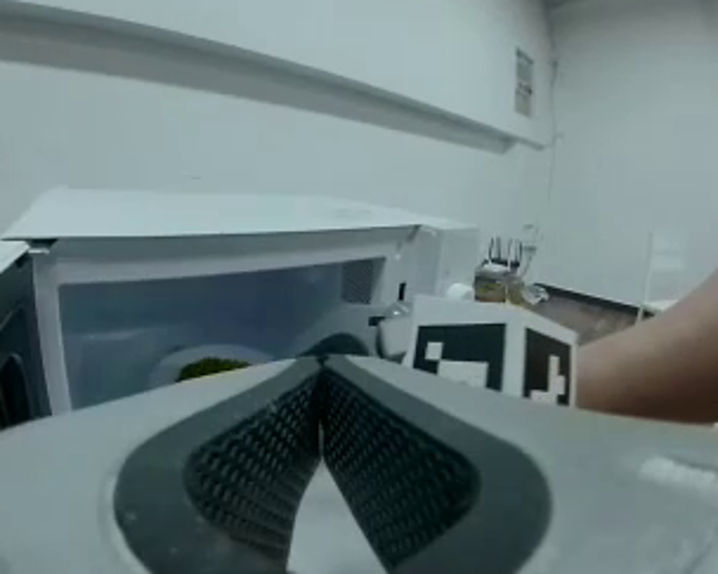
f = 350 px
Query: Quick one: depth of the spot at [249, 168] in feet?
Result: 4.5
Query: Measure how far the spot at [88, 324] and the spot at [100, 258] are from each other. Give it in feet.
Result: 1.0
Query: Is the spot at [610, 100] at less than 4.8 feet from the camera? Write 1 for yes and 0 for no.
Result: 0
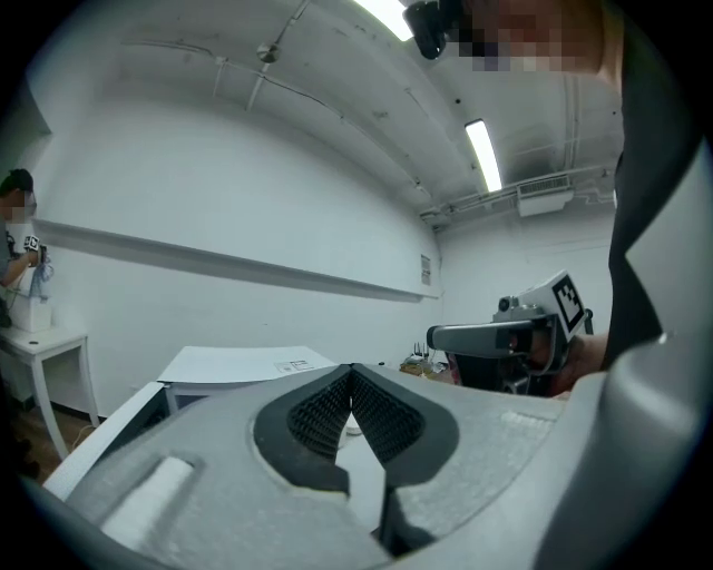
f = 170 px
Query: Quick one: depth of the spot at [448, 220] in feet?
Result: 10.6
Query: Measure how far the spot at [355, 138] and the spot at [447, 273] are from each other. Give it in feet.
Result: 9.9
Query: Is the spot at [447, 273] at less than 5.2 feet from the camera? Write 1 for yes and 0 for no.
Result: 0
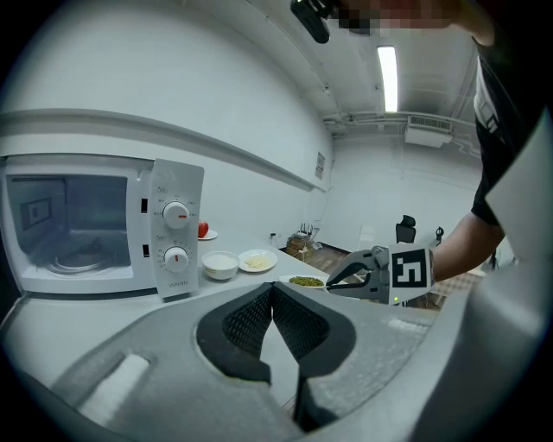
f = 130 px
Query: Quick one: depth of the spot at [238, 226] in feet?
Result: 5.5
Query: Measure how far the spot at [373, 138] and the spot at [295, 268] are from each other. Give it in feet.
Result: 12.4
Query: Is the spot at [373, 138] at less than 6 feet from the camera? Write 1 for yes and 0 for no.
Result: 0
